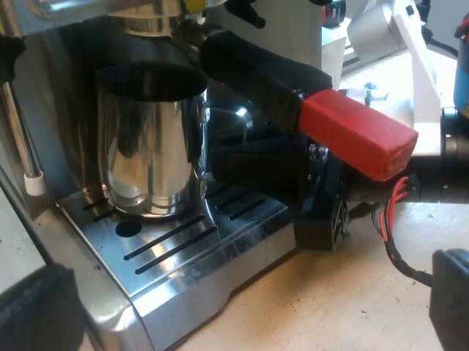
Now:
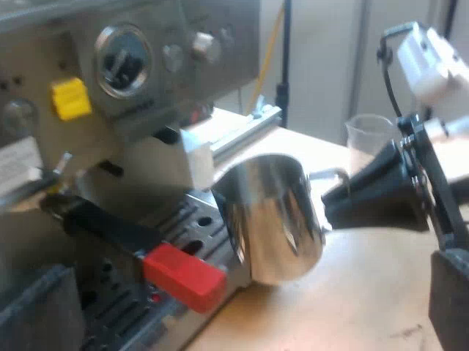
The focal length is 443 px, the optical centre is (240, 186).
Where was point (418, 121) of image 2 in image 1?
out of view
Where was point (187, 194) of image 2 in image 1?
hidden
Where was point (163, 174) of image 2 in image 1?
[293, 60]
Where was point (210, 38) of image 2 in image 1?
out of view
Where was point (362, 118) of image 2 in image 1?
out of view
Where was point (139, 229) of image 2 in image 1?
[297, 67]
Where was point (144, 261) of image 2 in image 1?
[304, 102]
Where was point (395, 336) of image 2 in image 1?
out of view
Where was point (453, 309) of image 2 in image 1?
on the gripper
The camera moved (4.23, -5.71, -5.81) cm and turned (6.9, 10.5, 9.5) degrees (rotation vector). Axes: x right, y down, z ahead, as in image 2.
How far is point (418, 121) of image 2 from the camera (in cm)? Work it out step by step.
Same point in image 1: out of view, so can't triangulate
Estimated depth ≈ 33.2 cm
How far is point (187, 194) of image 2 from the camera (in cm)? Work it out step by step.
Same point in image 1: hidden, so can't triangulate
Estimated depth ≈ 55.0 cm
